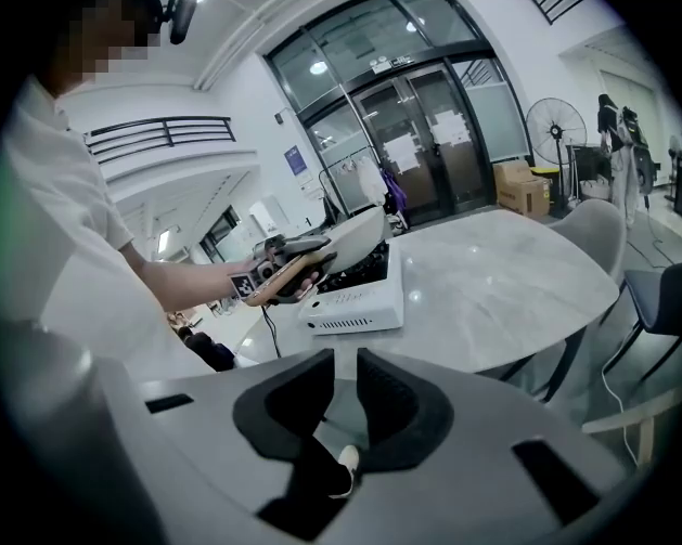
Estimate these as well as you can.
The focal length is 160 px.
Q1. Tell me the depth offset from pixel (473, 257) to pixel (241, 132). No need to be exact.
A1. 203 cm

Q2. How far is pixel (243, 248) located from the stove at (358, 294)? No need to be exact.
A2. 405 cm

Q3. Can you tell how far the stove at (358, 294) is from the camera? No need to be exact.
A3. 38 cm

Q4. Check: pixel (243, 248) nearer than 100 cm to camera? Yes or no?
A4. no

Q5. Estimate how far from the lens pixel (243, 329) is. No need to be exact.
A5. 264 cm

